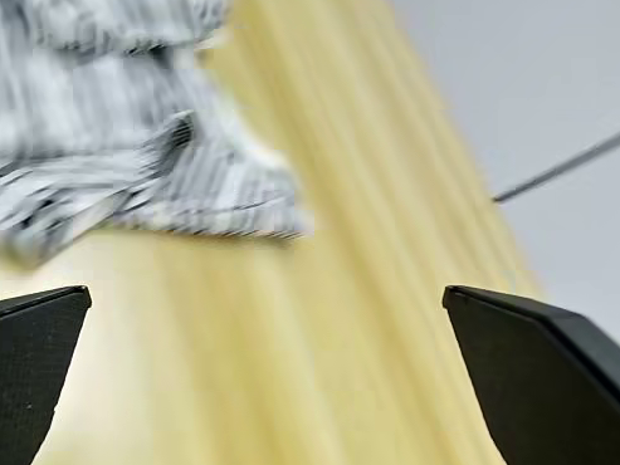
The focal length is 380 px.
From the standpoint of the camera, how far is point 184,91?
28.7 centimetres

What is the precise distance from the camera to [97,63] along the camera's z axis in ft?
0.787

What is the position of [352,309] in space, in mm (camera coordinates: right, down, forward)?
(35, 65, 318)

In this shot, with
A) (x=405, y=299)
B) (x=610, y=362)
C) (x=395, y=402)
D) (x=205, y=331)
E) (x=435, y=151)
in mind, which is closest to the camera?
(x=610, y=362)

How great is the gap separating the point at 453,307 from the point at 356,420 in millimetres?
190

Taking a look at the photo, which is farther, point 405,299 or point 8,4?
point 405,299

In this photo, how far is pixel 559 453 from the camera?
0.062 meters

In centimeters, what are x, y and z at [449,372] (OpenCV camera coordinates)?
(13.9, 14.0, 38.4)

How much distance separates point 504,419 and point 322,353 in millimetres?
195

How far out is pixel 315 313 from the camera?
0.914ft

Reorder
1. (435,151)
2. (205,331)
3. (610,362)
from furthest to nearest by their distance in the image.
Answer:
(435,151) → (205,331) → (610,362)

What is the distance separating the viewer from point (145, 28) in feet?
0.910

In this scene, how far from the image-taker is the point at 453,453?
1.042 feet

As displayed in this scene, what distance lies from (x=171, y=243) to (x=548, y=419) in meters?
0.193

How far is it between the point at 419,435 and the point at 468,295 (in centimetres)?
25.7

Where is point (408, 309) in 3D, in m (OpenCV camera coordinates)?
(0.097, 0.078, 0.387)

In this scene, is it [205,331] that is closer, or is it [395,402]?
[205,331]

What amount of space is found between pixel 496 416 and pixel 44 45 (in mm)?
277

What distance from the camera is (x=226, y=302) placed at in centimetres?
22.3

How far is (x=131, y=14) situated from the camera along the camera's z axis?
270mm

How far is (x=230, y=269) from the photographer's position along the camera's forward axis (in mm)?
237

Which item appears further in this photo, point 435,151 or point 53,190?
point 435,151

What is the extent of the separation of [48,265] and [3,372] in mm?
115
